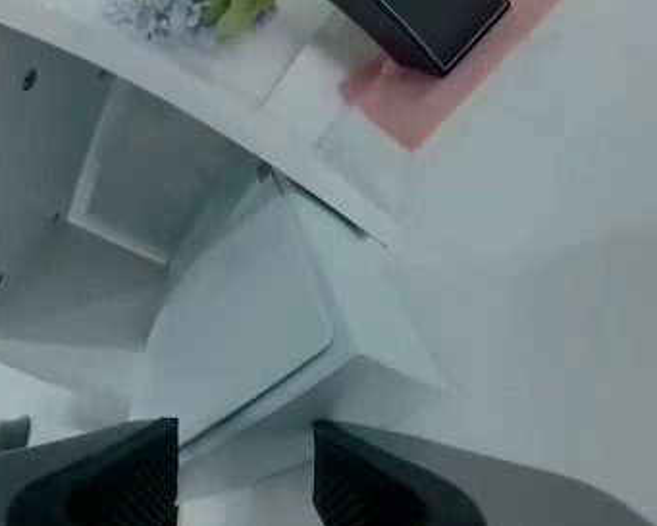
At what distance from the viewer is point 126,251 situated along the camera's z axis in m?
0.361

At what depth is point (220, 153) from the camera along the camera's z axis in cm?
34.4

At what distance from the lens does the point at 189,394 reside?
13.1 centimetres

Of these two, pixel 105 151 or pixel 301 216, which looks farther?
pixel 105 151

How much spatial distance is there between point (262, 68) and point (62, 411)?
39.44 inches

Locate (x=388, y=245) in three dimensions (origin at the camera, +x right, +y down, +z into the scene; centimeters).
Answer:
(3.8, -1.1, 19.1)

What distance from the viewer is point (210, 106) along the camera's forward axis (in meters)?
0.117

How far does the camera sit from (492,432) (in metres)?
0.105

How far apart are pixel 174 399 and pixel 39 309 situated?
226 mm

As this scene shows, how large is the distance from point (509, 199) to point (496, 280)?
44 mm

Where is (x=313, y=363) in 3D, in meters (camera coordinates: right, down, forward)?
(-0.004, 0.032, 0.092)

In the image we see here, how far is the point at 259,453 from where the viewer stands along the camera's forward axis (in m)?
0.118

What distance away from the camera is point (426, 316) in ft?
0.497

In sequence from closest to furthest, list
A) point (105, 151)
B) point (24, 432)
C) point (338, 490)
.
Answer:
point (338, 490) < point (105, 151) < point (24, 432)

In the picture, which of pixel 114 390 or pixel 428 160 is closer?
pixel 428 160

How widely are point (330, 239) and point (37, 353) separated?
11.42 inches

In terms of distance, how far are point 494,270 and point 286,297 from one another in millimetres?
99

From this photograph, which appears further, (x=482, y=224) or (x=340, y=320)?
(x=482, y=224)

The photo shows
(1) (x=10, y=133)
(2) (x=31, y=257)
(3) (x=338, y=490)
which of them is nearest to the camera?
(3) (x=338, y=490)

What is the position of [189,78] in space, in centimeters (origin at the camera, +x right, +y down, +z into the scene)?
(-5.7, -8.4, 10.7)

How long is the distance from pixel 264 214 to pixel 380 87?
0.701ft

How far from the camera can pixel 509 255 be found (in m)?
0.134

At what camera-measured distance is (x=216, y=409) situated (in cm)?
11.2
